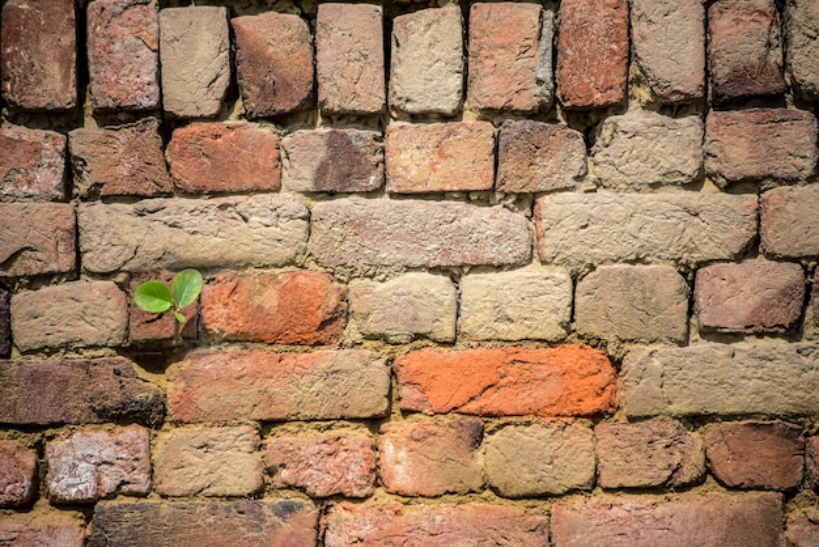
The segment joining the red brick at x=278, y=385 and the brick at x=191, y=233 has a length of 18.4 centimetres.
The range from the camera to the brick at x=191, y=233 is 118.3 centimetres.
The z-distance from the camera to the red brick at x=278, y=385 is 117.8 centimetres.
